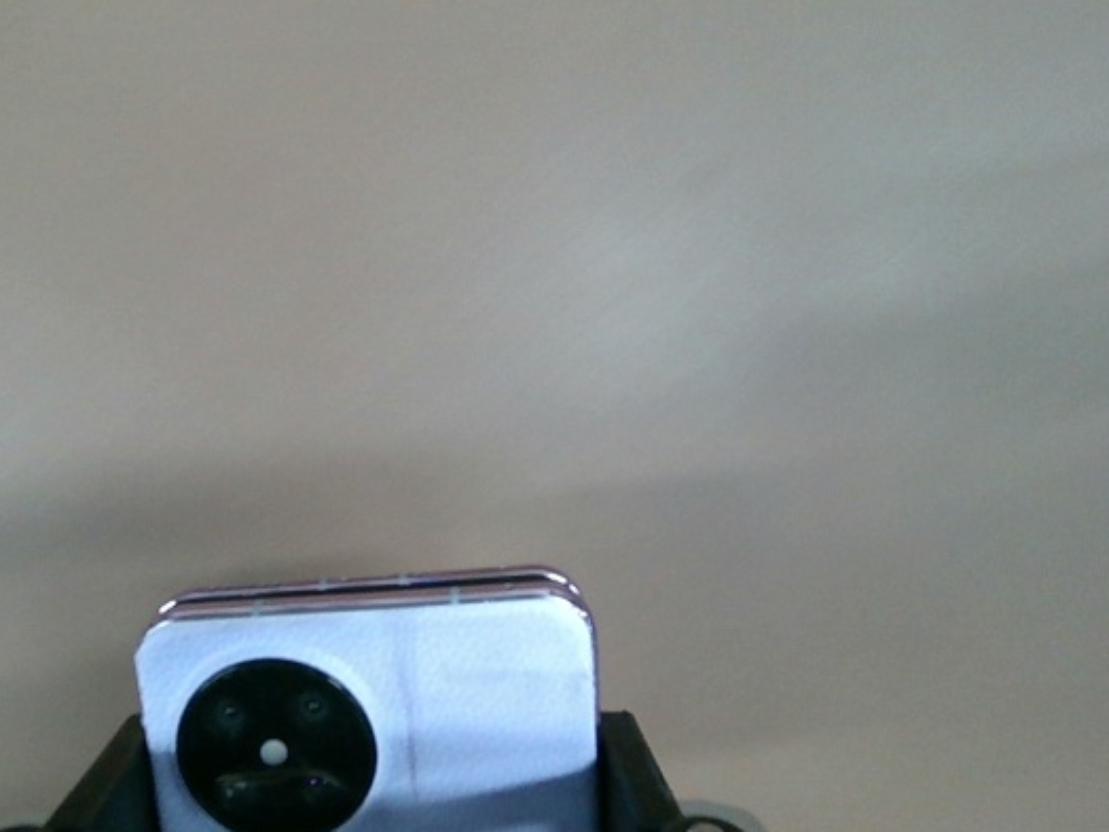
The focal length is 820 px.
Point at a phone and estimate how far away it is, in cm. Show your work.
Location: (369, 744)
Edge pixels: (154, 774), (596, 751)
Apparent size = √((596 − 154)² + (774 − 751)²) = 443 px
Actual size ≈ 7.2 cm
Depth = focal length × actual size / apparent size = 820 × 7.2 / 443 = 13.3 cm
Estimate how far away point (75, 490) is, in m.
0.258
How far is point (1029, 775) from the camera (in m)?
0.268
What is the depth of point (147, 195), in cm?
25.6
